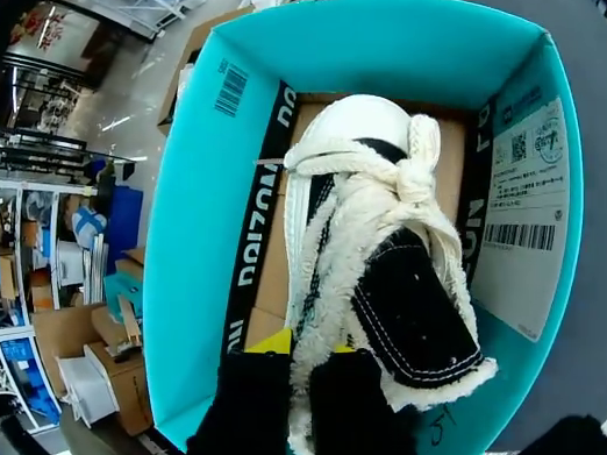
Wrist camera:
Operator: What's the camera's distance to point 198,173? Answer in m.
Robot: The depth is 0.155 metres.
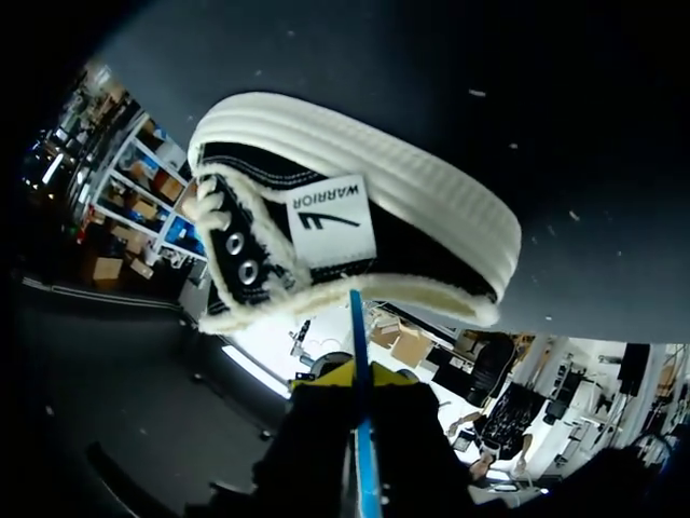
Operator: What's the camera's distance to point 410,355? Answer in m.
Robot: The depth is 1.798 metres.
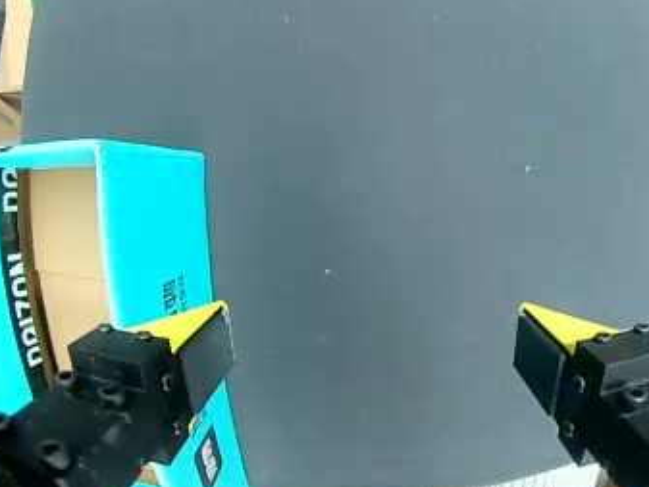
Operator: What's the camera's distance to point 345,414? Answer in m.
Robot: The depth is 0.352 metres.
